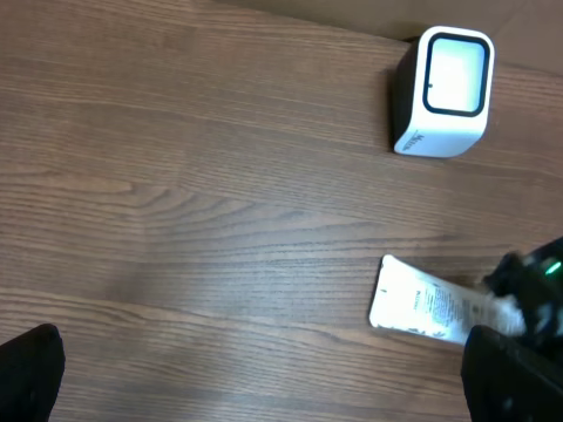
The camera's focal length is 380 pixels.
Estimate depth: the spot at column 75, row 212.
[A] 17 cm [B] 38 cm [C] 81 cm

B

Identify whichever of the spot at column 443, row 222 and the spot at column 68, row 291 lies farther from the camera.
[A] the spot at column 68, row 291 [B] the spot at column 443, row 222

B

From where this photo was taken, how far away is the spot at column 33, row 113?
[A] 22 cm [B] 13 cm [C] 39 cm

C

Depth of the spot at column 402, row 106 from the viewer?
[A] 45 cm [B] 75 cm

A

Give me the range from the camera to the spot at column 537, row 345.
[A] 22 cm [B] 31 cm

B

Along the viewing direction, how far away is the spot at column 26, row 135?
[A] 59 cm [B] 25 cm [C] 39 cm [D] 91 cm

C

how far between the spot at column 33, row 113 and the spot at column 75, row 212
[A] 4 cm [B] 12 cm [C] 9 cm [D] 6 cm

B

